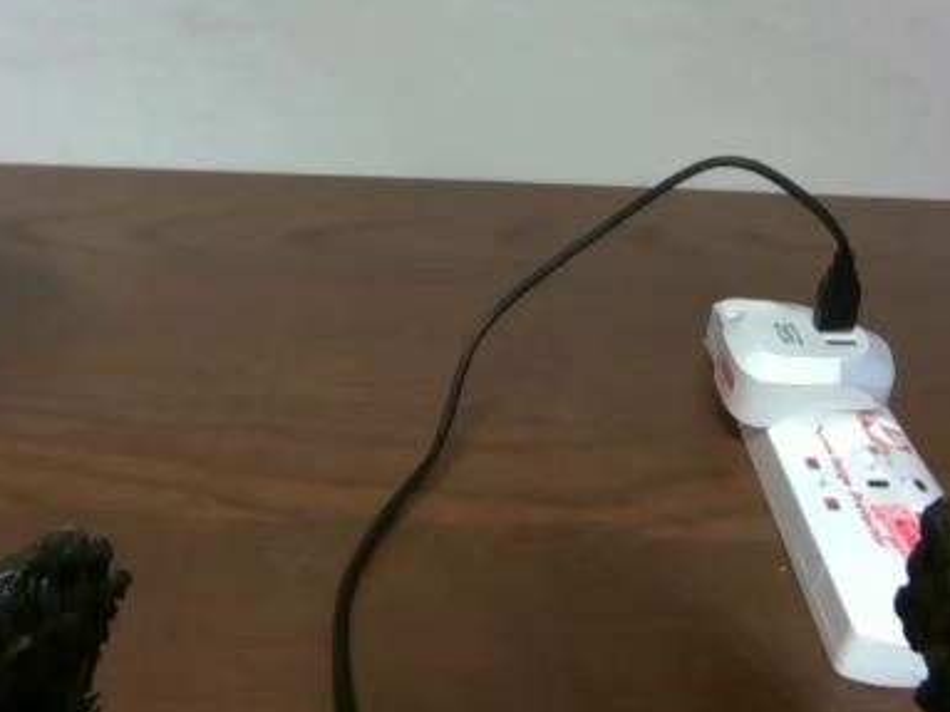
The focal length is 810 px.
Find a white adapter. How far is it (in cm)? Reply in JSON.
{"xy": [804, 380], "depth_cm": 32.9}
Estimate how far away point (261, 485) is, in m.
0.336
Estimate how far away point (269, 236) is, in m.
0.531
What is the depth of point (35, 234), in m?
0.525
